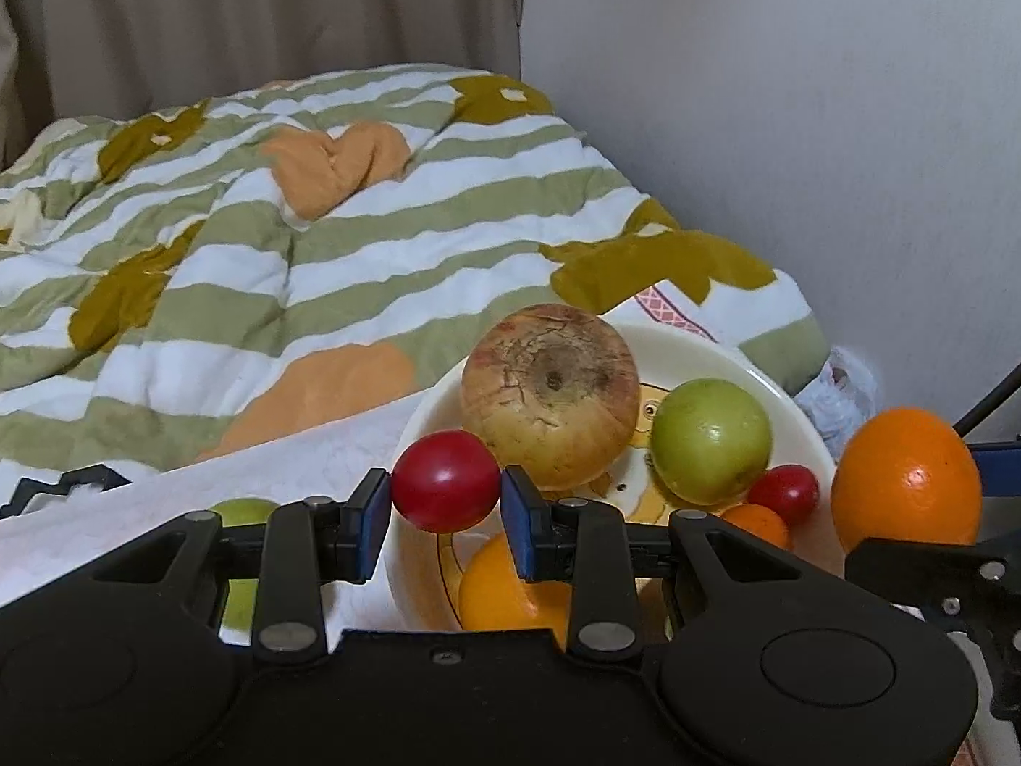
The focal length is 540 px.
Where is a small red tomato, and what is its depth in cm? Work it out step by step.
Location: (447, 480)
Edge pixels: (403, 516), (487, 449)
Size in pixels = √((487 − 403)² + (516 − 449)²) = 107 px
True size ≈ 3.1 cm
Depth = focal length × true size ÷ size in pixels = 540 × 3.1 ÷ 107 = 15.6 cm
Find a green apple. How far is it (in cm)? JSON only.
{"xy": [712, 430], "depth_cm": 19.7}
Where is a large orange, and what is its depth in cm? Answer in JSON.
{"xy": [905, 476], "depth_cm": 10.5}
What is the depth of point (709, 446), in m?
0.196
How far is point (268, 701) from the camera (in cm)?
4.9
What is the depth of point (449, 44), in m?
1.189
